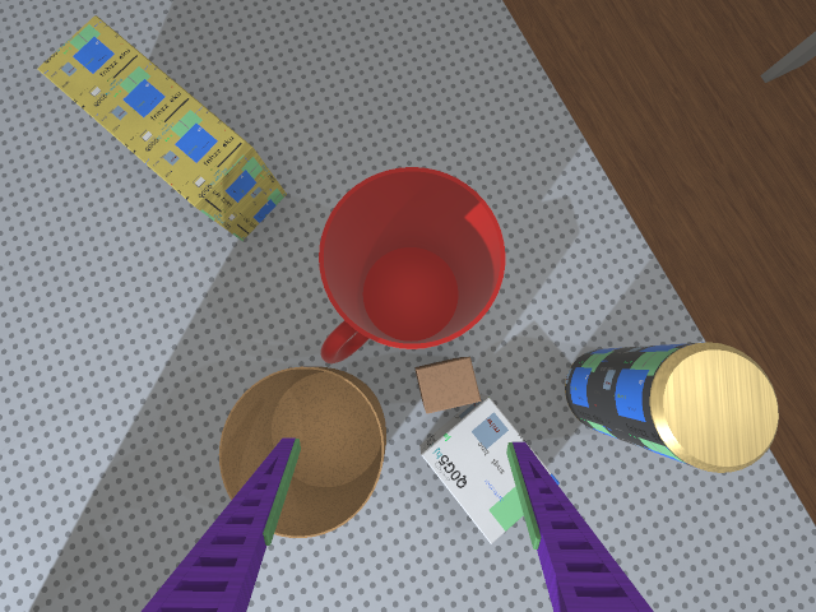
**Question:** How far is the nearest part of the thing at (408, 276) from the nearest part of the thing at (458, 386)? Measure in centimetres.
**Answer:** 1.2 centimetres

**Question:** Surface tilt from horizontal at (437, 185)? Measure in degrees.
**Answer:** 89°

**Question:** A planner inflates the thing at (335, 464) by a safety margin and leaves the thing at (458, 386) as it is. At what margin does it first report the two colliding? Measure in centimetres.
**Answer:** 2.9 centimetres

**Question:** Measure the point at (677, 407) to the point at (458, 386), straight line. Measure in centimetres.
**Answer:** 11.8 centimetres

